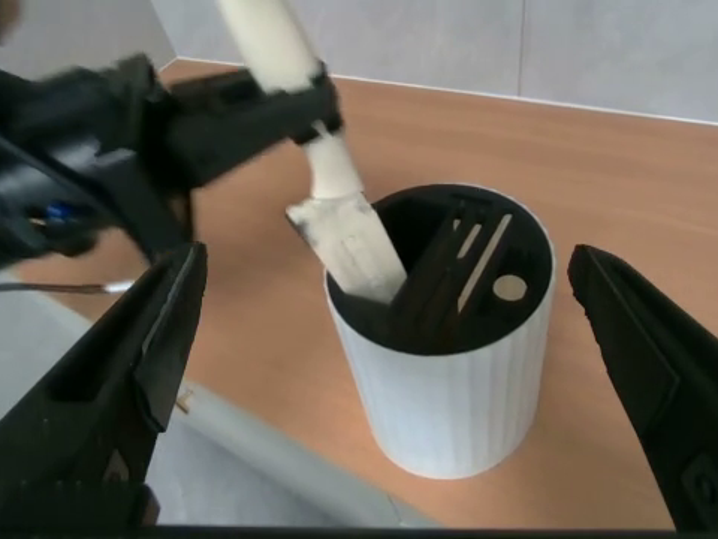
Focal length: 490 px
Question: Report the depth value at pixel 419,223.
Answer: 0.360 metres

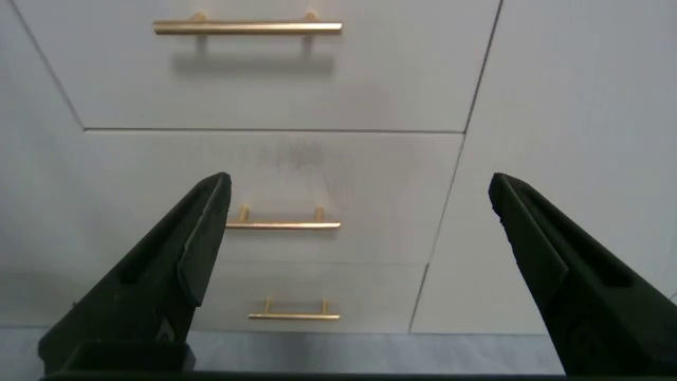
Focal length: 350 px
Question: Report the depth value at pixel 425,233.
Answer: 0.472 metres

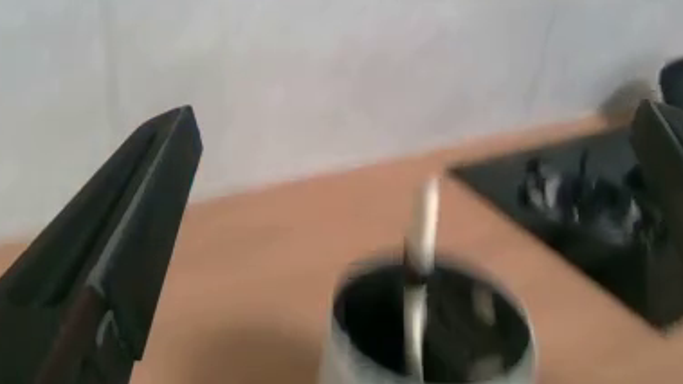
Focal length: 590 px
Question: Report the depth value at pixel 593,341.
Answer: 0.709 metres

